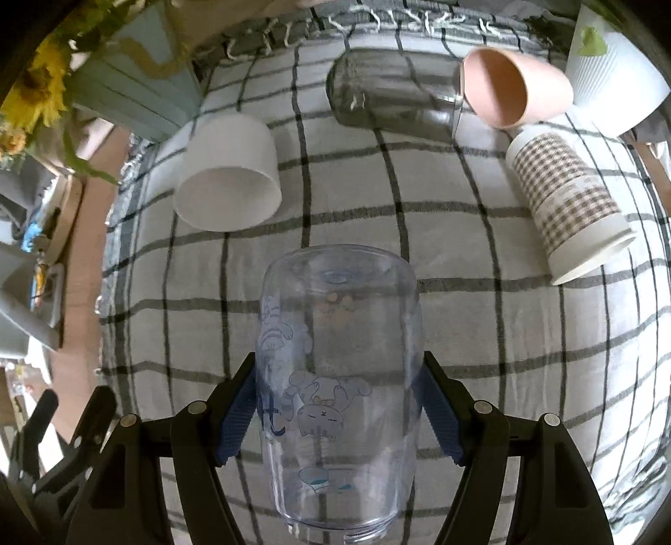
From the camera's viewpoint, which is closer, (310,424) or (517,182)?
(310,424)

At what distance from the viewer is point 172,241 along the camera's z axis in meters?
0.18

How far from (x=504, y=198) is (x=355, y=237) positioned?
0.367 ft

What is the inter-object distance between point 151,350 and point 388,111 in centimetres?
26.1

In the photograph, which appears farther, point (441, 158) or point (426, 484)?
point (441, 158)

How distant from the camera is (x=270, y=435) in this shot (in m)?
0.08

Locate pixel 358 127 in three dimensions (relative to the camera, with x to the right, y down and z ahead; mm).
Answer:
(15, -126, 175)

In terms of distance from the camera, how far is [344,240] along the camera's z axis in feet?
0.52

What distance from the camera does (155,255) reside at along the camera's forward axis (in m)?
0.18

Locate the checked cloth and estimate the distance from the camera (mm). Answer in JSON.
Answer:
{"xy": [482, 336], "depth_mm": 136}

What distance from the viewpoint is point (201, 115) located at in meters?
0.21

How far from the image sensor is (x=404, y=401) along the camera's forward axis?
3.44 inches

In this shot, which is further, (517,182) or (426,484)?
(517,182)

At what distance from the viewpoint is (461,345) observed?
0.453ft

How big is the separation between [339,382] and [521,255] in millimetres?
144

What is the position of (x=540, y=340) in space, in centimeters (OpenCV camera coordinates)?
(13.2, 3.5, 12.9)

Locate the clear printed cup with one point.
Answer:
(340, 377)

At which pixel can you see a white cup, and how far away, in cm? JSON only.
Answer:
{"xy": [229, 172], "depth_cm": 11.9}

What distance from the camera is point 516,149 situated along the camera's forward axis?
121mm

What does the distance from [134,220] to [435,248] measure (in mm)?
279
